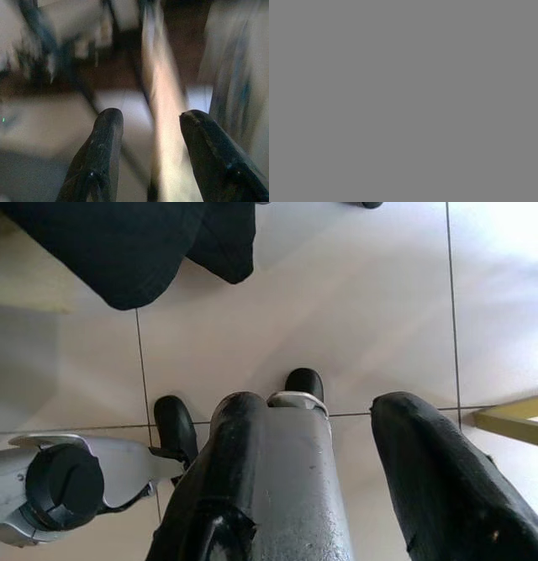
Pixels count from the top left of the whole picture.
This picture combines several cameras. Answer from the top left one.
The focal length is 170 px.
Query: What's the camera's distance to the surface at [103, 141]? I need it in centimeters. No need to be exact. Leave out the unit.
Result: 7
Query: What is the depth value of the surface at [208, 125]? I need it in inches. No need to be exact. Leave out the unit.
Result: 3
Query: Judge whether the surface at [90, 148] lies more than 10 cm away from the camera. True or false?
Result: false
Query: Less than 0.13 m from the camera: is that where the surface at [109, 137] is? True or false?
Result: true
